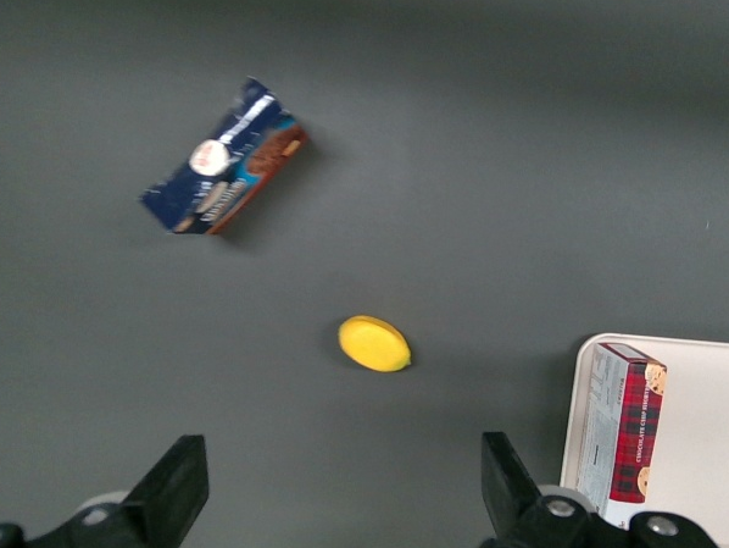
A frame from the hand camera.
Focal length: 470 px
point (x=44, y=200) camera range:
546 millimetres
depth at point (x=155, y=209):
469 millimetres
depth of point (x=600, y=98):
516 millimetres
point (x=178, y=363) depth (from camera):
559 millimetres
measured depth of point (x=460, y=405):
552 millimetres
point (x=429, y=154) depth value:
526 millimetres
